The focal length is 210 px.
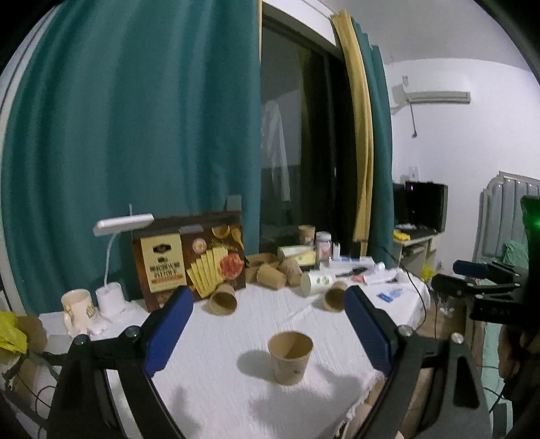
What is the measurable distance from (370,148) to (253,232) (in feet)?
2.94

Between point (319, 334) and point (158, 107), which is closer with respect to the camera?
point (319, 334)

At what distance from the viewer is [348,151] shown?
122.4 centimetres

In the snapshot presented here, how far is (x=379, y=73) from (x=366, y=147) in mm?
942

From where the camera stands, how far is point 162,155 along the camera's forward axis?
21.28 inches

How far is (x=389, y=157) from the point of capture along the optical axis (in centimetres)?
110.3

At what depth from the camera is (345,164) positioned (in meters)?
1.27

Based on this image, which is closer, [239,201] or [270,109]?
[239,201]

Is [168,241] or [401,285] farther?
[401,285]

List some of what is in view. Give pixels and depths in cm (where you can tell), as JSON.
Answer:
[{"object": "brown paper cup", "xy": [290, 358]}, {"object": "white tablecloth", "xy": [236, 337], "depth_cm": 42.4}]

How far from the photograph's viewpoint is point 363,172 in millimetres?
1098

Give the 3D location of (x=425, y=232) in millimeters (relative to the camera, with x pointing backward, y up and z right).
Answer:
(-1349, -17, 1308)

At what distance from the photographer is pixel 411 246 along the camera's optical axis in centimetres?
130.5

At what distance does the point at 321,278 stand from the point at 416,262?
4.468ft

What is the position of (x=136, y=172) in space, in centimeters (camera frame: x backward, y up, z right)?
(-50.5, 16.9, -37.9)

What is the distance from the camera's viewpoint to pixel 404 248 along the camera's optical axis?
1.25 metres

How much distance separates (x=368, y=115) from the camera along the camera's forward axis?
3.358 ft

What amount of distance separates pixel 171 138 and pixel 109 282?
494 millimetres
